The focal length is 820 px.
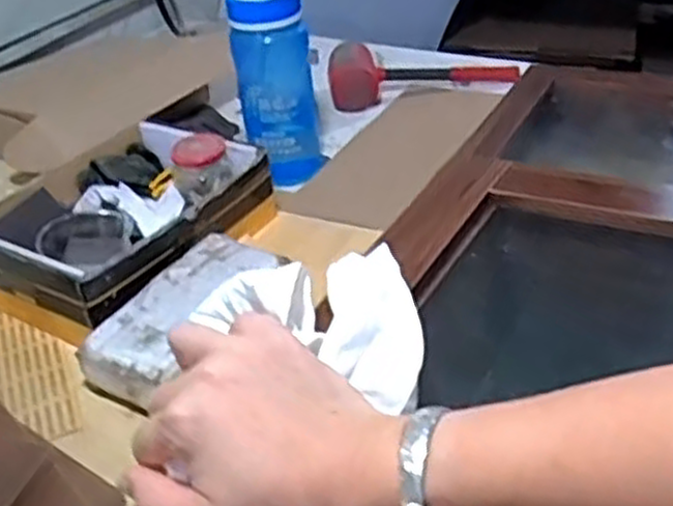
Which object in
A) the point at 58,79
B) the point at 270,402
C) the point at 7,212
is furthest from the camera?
the point at 58,79

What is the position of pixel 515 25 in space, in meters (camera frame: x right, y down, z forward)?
(0.464, -0.590, 2.128)

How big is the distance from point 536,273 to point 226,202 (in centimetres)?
45.8

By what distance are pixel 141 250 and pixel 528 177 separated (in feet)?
1.402

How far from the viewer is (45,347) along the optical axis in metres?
0.850

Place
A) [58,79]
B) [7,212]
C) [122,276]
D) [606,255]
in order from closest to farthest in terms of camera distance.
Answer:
[606,255] → [122,276] → [7,212] → [58,79]

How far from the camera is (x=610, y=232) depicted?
0.536m

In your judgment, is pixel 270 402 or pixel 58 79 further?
pixel 58 79

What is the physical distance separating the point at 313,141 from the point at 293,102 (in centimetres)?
9.2

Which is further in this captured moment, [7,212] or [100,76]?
[100,76]

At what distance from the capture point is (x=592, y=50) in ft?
6.948

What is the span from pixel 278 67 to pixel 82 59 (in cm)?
45.5

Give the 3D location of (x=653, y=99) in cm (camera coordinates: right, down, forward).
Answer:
(41.1, -19.9, 106.5)

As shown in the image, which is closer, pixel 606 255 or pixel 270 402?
pixel 270 402

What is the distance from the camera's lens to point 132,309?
0.790 m

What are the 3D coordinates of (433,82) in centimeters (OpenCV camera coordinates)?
(16.0, -28.1, 135.0)

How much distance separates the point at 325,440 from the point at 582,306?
0.878ft

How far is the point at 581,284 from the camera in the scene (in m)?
0.549

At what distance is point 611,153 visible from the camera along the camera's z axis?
3.225ft

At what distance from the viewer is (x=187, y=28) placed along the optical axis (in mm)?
1734

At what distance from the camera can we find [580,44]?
6.950 feet

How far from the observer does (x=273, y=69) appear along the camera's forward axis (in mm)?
1054

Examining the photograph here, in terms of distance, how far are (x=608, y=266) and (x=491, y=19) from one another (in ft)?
5.653
